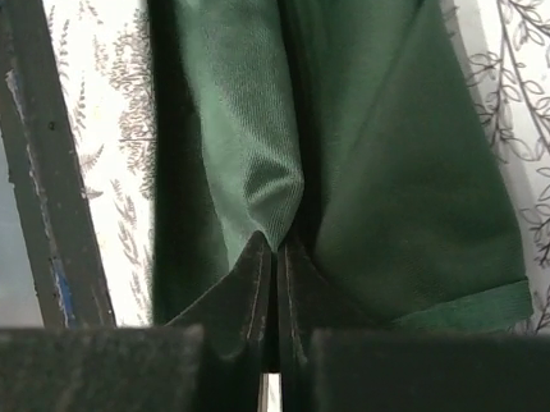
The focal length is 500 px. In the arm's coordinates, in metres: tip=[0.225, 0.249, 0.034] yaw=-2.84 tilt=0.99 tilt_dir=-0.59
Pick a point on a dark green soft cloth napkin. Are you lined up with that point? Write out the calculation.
Dark green soft cloth napkin: pixel (315, 108)
Going straight down, the gripper lands at: (319, 229)
Offset right in the picture ~ 0.007 m
Offset up in the picture ~ 0.040 m
Picture right, in the arm's axes = (cos(yaw), sin(yaw)) = (cos(-2.84), sin(-2.84)) = (-0.955, -0.297)
Picture up, in the arm's axes = (-sin(yaw), cos(yaw)) = (0.297, -0.955)
Move = offset right * picture right + offset up * picture up = 0.007 * (-0.955, -0.297) + 0.040 * (0.297, -0.955) = (0.005, -0.040) m
Target = tip + move = (0.225, 0.249) + (0.005, -0.040) = (0.230, 0.209) m
Distance to move = sqrt(0.005**2 + (-0.040)**2) = 0.040 m
Lined up (within 0.02 m)? 0.040 >= 0.02, so no
